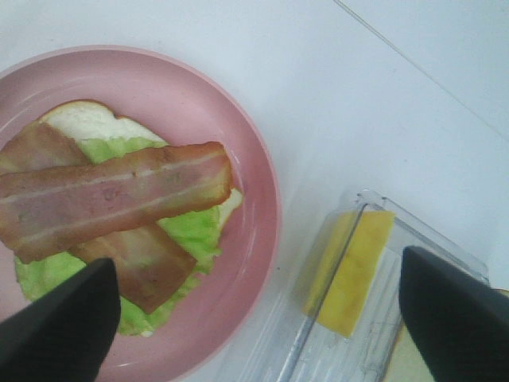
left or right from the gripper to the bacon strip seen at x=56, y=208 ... Left.
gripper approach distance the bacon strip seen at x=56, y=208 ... 10.0 centimetres.
